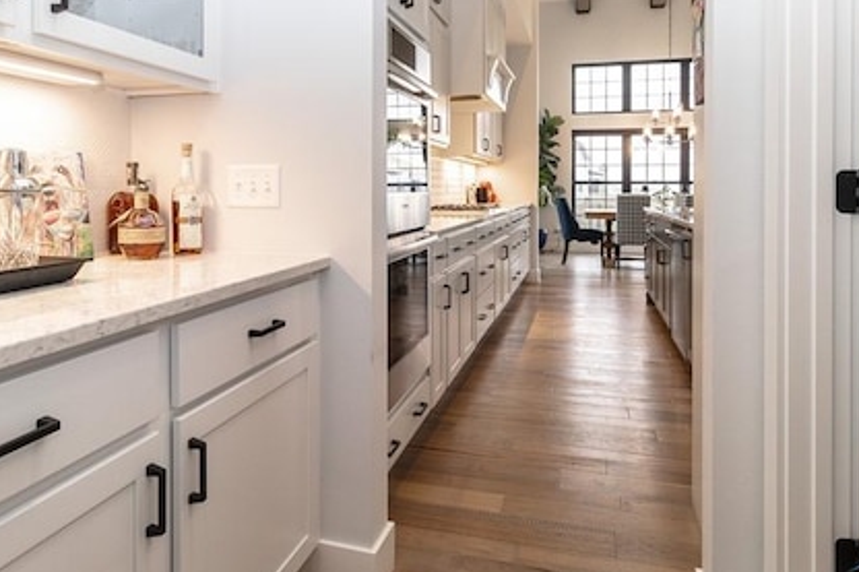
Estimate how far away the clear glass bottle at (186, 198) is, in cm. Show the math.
Edge pixels: (187, 142), (186, 253)
Physical size: about 30.9 cm
Size in pixels = sqrt((187 - 186)^2 + (253 - 142)^2) = 111 px
Focal length: about 620 px
Distance from the camera = focal length * physical size / size in pixels = 620 * 30.9 / 111 = 172.6 cm
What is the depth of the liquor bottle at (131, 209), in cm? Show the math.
Edge pixels: (131, 160), (138, 258)
Physical size: about 28.2 cm
Size in pixels = sqrt((138 - 131)^2 + (258 - 160)^2) = 98 px
Distance from the camera = focal length * physical size / size in pixels = 620 * 28.2 / 98 = 178.4 cm
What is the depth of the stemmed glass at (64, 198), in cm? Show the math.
Edge pixels: (60, 155), (67, 256)
Physical size: about 24.6 cm
Size in pixels = sqrt((67 - 60)^2 + (256 - 155)^2) = 101 px
Distance from the camera = focal length * physical size / size in pixels = 620 * 24.6 / 101 = 151.0 cm
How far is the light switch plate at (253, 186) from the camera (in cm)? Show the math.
Edge pixels: (225, 186), (280, 187)
Physical size: about 15.7 cm
Size in pixels = sqrt((280 - 225)^2 + (187 - 186)^2) = 55 px
Distance from the camera = focal length * physical size / size in pixels = 620 * 15.7 / 55 = 177.0 cm
